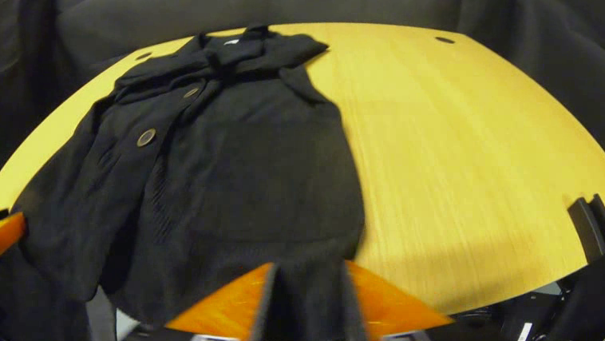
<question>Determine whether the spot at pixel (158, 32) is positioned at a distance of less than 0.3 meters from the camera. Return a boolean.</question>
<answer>False</answer>
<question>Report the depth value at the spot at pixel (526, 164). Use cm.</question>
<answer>20.4 centimeters.</answer>
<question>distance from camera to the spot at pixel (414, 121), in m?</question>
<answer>0.265 meters.</answer>
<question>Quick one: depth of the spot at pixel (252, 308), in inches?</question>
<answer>3.5 inches.</answer>
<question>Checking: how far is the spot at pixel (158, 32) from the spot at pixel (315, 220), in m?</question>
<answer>0.976 meters.</answer>
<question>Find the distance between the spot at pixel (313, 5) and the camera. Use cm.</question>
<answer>67.0 centimeters.</answer>
